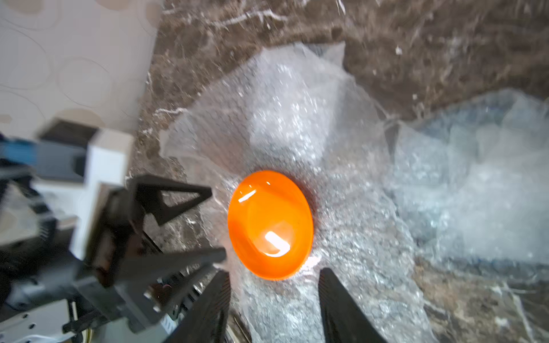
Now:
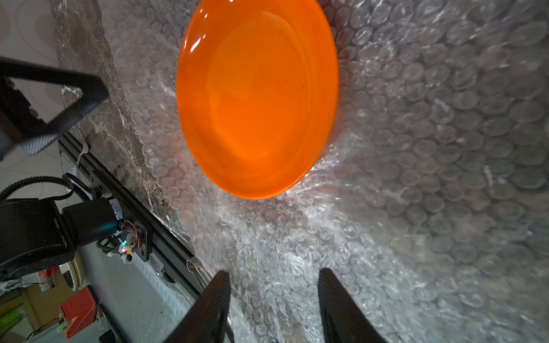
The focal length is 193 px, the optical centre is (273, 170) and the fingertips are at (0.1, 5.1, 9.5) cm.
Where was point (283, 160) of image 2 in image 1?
[287, 258]
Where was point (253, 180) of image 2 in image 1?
[270, 267]
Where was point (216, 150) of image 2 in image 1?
[248, 246]
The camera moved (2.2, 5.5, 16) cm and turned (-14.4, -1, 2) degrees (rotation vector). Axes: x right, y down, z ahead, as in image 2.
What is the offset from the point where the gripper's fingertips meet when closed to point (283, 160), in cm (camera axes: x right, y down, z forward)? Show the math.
In image 1: (287, 258)
Lens distortion: small, but non-square pixels can throw off triangulation
Depth ≈ 14.8 cm
Right of the camera = (x - centre x) · depth / focal length = (283 - 273) · 14.8 / 193 = 0.8 cm
Down from the camera = (y - centre y) · depth / focal length = (160 - 170) · 14.8 / 193 = -0.8 cm
From the fingertips = (right, down, depth) - fingertips = (0.8, -0.8, 14.8) - (0.1, 5.1, 9.5) = (0.7, -5.9, 5.3) cm
Between the fingers? no
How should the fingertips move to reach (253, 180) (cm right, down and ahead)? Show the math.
In image 1: (270, 267)
Lens distortion: small, but non-square pixels can throw off triangulation
Depth ≈ 16.4 cm
Right of the camera = (x - centre x) · depth / focal length = (253 - 273) · 16.4 / 193 = -1.7 cm
Down from the camera = (y - centre y) · depth / focal length = (180 - 170) · 16.4 / 193 = 0.8 cm
From the fingertips = (right, down, depth) - fingertips = (-1.7, 0.8, 16.4) - (0.1, 5.1, 9.5) = (-1.8, -4.3, 6.9) cm
Between the fingers? no
